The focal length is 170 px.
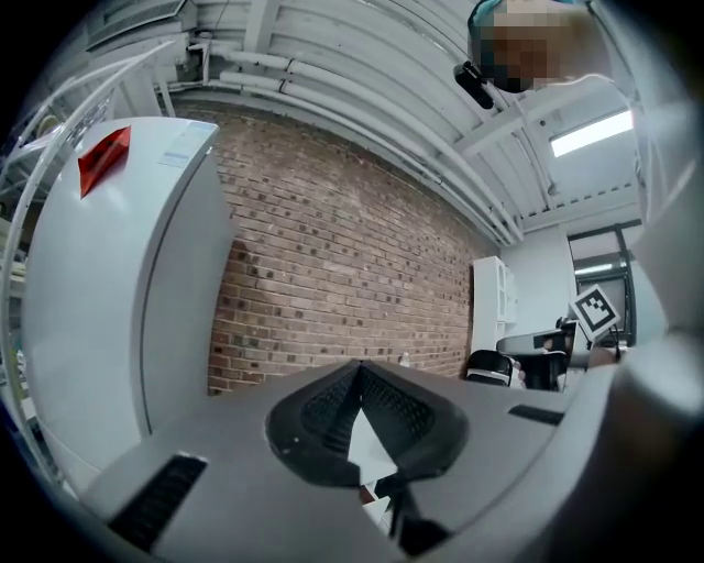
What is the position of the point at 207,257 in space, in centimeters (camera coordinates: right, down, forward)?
(-47.8, -7.5, 43.3)

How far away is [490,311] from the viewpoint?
1.345m

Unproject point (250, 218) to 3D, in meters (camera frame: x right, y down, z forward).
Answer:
(-0.547, -0.330, 0.759)

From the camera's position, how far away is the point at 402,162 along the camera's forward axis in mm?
1320

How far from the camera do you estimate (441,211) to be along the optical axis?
1.535 m

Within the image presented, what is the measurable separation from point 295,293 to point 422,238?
110.2 cm

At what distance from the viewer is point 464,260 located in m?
1.626

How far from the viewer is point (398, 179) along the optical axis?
51.06 inches

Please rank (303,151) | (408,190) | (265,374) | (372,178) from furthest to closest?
(408,190) → (372,178) → (303,151) → (265,374)

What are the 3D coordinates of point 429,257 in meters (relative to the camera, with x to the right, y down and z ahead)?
(0.635, -0.197, 1.334)

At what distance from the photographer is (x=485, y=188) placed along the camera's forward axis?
1278 millimetres

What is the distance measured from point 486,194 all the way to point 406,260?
1.220 m

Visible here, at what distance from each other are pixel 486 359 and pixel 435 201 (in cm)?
159.9

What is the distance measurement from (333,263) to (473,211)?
5.975 ft

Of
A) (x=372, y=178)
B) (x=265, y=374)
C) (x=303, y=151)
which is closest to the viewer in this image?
(x=265, y=374)

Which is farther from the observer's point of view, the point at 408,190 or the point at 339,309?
the point at 408,190

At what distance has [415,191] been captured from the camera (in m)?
1.378

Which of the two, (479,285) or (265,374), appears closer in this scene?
(265,374)

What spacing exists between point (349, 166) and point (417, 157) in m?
0.627

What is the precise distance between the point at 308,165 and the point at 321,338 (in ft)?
3.523

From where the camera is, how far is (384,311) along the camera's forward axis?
1.064 m

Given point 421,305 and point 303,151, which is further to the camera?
point 421,305

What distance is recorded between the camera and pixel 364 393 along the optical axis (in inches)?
4.01
